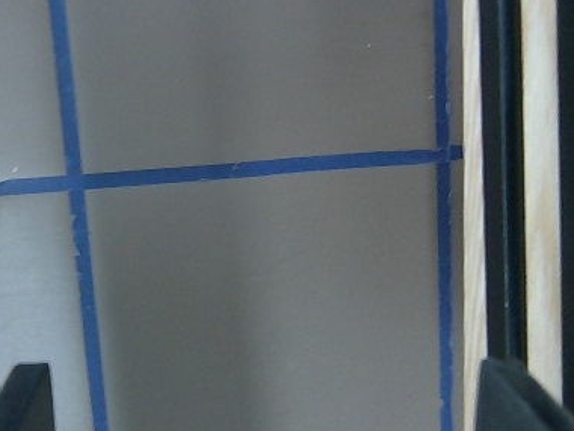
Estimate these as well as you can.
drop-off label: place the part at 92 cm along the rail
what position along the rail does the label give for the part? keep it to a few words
92 cm
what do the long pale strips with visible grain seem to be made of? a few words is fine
light wood, maybe plywood
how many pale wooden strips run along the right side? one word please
two
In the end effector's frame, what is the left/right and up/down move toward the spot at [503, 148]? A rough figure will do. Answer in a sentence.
Aiming the tool tip at the spot at [503, 148] without moving forward requires 3 inches to the right and 2 inches up.
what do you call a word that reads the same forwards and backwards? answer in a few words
a palindrome
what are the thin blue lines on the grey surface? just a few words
strips of blue tape
